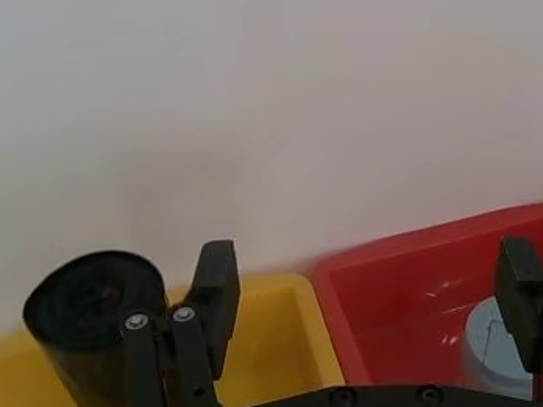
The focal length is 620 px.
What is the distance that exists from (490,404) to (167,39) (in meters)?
0.203

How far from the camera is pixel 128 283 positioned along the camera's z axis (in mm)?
235

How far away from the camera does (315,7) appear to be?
0.265 metres

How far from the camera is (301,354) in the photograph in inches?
13.85

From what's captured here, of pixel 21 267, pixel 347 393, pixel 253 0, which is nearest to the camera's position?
pixel 347 393

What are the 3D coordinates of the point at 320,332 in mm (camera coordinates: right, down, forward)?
(25, 65, 311)

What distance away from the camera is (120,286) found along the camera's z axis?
0.767 feet

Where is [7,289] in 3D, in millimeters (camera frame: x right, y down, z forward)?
(-131, 43, 332)

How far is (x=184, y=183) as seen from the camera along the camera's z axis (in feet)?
1.021

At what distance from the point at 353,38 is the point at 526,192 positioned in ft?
0.530

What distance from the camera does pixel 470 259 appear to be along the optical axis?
1.200 feet

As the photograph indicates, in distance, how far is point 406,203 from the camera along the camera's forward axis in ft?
1.145

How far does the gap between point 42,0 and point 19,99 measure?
0.145 feet

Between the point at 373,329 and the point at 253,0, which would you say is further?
the point at 373,329

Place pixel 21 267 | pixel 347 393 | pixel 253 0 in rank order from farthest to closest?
pixel 21 267, pixel 253 0, pixel 347 393

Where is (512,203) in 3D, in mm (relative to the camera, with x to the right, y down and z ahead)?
(149, 0, 365)

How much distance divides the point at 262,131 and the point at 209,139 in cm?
2.5

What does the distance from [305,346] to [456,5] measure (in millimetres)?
188

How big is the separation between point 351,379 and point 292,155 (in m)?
0.113

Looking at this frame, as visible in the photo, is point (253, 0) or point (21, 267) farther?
point (21, 267)

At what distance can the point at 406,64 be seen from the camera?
0.953 ft

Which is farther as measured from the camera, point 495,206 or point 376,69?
point 495,206

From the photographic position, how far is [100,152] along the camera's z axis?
29.1 cm
